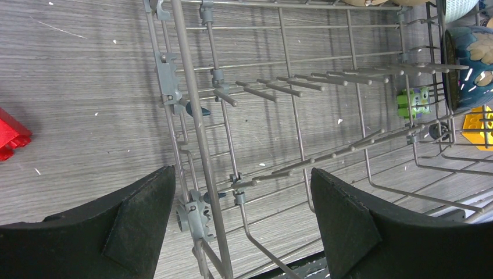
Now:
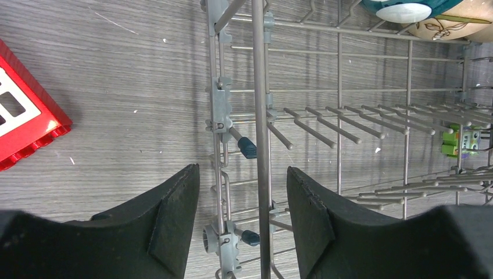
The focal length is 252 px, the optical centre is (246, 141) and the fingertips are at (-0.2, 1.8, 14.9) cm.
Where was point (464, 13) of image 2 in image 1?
out of view
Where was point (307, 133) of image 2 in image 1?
[267, 109]
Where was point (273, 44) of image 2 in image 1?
[219, 23]
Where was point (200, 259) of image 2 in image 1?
[177, 242]
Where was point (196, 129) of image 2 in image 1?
[161, 123]
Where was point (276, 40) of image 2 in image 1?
[222, 21]
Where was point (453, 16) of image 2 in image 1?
out of view
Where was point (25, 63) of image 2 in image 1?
out of view
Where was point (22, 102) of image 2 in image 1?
out of view
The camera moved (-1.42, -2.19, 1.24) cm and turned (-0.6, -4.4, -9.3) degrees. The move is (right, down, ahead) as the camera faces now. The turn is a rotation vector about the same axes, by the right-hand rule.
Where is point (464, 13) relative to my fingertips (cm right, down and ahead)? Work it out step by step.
In image 1: out of view, so can't triangulate
Estimated depth ~ 23.8 cm
Right of the camera ~ 20.8 cm
Down from the camera ~ -12.3 cm
From the fingertips = (right, down, depth) - fingertips = (20.8, -12.3, 23.8) - (-0.2, 1.8, 14.9) = (21.0, -14.1, 8.9) cm
Would closing now pinch that exact spot? no
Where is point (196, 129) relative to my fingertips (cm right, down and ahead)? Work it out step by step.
In image 1: (161, 123)
Lens distortion: small
With the camera's turn undone = (161, 123) rotated by (0.6, 4.4, 9.3) degrees = (186, 109)
Disparity in y = 109 - 129 = -20 px
Pixels from centre = 109 - 141 = -32 px
Depth = (focal length * move down - pixels from centre * move ahead) / disparity = (252 * (-2.19) - (-32) * 1.24) / (-20) = (-551.88 - (-39.68)) / (-20) = -512.2 / (-20) = 25.6 cm
Right of the camera = (x - centre x) * depth / focal length = (196 - 246) * 25.6 / 252 = -5.1 cm
Down from the camera = (y - centre y) * depth / focal length = (129 - 141) * 25.6 / 252 = -1.2 cm
From the fingertips = (right, down, depth) - fingertips = (-5.1, -1.2, 25.6) - (-0.2, 1.8, 14.9) = (-4.9, -3.0, 10.7) cm
Would closing now pinch that exact spot? no
